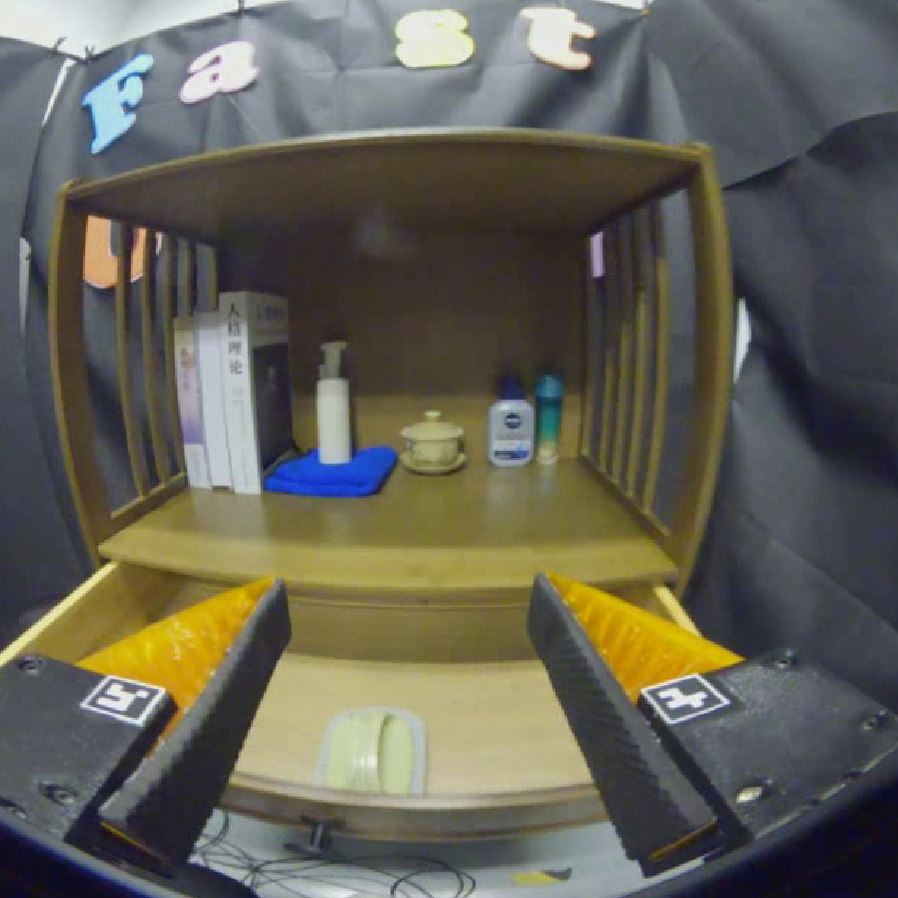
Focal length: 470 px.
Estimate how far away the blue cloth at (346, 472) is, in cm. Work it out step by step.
True span ≈ 16.2 cm
Endpoints: (265, 480), (392, 469)
Span in pixels = √((392 - 265)² + (480 - 469)²) = 127 px
Distance = focal length × true span / span in pixels = 470 × 16.2 / 127 = 60.0 cm
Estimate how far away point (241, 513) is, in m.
0.47
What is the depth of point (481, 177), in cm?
40.0
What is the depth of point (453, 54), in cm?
95.2
